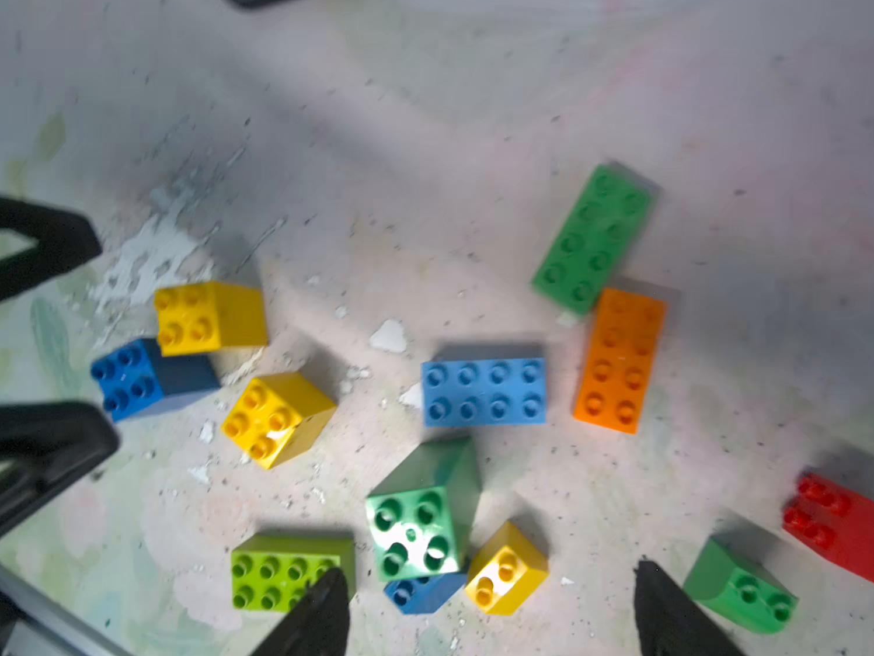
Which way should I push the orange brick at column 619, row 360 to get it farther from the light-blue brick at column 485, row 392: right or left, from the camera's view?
Right.
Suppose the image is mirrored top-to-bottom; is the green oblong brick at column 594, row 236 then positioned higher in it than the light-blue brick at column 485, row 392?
No.
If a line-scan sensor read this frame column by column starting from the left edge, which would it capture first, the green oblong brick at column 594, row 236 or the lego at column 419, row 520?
The lego.
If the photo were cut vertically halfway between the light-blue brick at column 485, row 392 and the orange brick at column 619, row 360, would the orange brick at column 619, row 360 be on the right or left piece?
Right.
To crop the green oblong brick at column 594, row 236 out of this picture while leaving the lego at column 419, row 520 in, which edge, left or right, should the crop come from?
Right.
